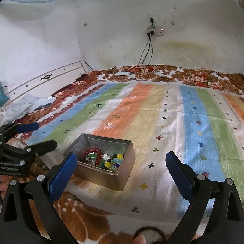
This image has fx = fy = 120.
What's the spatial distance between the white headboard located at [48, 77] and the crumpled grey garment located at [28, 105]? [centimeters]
The straight-line distance between the white headboard located at [48, 77] and the crumpled grey garment located at [28, 105] is 44.1 centimeters.
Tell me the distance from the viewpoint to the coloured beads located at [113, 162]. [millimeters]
The range from the camera to the coloured beads located at [113, 162] is 265 millimeters.
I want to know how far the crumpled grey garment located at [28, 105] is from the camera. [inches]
The camera is separated from the crumpled grey garment located at [28, 105] by 25.4 inches.
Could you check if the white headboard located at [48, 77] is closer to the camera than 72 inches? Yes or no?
yes
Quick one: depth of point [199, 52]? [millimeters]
Point [199, 52] sits 783 millimeters from the camera.
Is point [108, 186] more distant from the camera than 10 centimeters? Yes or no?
yes
